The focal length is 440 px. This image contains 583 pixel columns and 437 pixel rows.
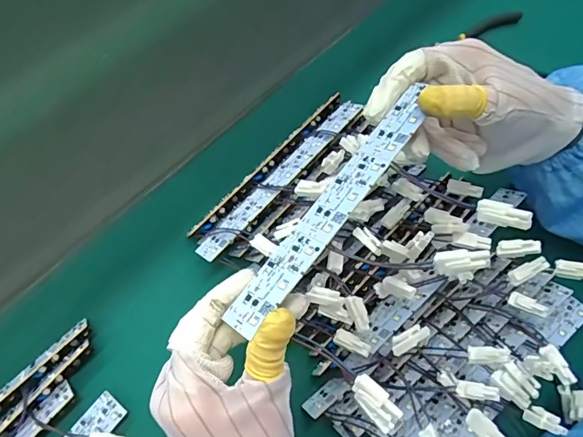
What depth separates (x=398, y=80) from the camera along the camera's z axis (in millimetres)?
285

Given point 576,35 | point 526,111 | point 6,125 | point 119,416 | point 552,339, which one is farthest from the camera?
point 576,35

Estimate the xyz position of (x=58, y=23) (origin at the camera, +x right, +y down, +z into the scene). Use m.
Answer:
(-0.326, -0.273, 0.600)

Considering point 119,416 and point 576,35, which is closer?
point 119,416

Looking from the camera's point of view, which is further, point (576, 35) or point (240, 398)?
point (576, 35)

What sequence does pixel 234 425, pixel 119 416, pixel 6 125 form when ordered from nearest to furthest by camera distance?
pixel 234 425 → pixel 119 416 → pixel 6 125

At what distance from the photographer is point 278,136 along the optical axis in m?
0.678

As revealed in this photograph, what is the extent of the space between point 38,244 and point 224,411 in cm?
39.4

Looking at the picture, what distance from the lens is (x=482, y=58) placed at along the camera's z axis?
0.941ft

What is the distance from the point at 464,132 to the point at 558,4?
18.29 inches

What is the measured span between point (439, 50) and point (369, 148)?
84mm

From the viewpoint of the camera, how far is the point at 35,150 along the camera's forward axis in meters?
0.486

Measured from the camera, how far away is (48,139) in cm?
48.9

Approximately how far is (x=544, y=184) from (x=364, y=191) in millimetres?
161

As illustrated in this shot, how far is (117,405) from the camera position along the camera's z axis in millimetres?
315

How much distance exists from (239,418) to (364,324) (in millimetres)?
115

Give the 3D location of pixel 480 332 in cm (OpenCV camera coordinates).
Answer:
(14.2, 8.6, 34.1)

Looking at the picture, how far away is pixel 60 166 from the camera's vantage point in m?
0.496

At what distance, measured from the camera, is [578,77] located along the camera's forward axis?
339 millimetres

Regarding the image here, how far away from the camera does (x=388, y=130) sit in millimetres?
274

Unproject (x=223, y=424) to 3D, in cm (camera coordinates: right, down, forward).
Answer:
(-3.3, 9.9, 21.0)

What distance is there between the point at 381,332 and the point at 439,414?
0.071m

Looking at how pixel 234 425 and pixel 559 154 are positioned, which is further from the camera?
pixel 559 154
